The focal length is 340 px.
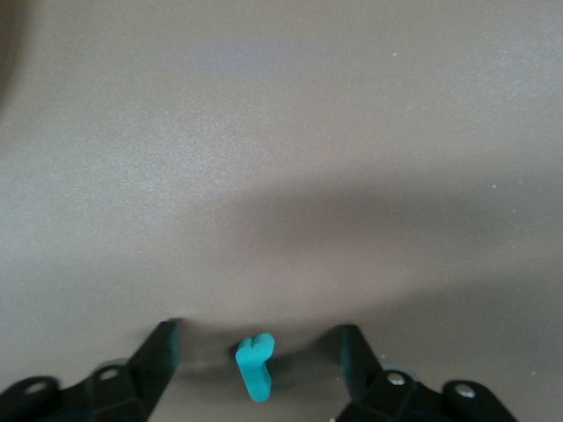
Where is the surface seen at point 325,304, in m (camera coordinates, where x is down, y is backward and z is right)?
(0.040, -0.147, 0.018)

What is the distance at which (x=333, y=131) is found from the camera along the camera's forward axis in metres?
0.141

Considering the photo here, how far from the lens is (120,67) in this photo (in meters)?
0.143

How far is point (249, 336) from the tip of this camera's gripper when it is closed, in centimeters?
1.5

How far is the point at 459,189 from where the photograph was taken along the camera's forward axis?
140mm

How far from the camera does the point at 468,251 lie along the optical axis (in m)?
0.142

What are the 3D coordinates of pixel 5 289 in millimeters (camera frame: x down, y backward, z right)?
(35, -153, -126)

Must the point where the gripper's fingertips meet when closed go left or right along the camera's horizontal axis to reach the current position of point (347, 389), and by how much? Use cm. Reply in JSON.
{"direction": "right", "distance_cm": 3.9}

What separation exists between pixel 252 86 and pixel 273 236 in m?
0.063

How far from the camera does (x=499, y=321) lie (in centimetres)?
14.4

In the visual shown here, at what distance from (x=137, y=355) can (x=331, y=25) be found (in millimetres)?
148

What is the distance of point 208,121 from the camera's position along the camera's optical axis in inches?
5.63

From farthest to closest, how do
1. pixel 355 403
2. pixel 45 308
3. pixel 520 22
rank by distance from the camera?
pixel 45 308 > pixel 520 22 > pixel 355 403

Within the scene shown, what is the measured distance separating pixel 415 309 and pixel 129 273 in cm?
12.6

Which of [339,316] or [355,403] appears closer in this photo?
[355,403]

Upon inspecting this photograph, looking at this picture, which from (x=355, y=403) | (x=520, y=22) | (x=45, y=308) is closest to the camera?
(x=355, y=403)

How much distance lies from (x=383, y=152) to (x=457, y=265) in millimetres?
57

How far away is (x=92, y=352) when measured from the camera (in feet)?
0.505

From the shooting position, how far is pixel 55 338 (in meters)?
0.154

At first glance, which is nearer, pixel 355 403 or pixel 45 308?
pixel 355 403

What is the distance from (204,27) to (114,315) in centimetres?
13.1

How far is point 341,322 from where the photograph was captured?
0.147 metres

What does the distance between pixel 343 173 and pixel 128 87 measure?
98 mm

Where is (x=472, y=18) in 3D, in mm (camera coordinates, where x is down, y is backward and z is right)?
(-77, -134, 75)

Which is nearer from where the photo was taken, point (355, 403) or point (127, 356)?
point (355, 403)

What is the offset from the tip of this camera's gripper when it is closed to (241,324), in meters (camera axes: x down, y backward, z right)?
(-0.010, 0.014, -0.008)

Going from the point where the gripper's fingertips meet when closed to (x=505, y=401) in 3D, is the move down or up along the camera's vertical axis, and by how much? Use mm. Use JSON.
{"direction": "down", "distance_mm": 22}
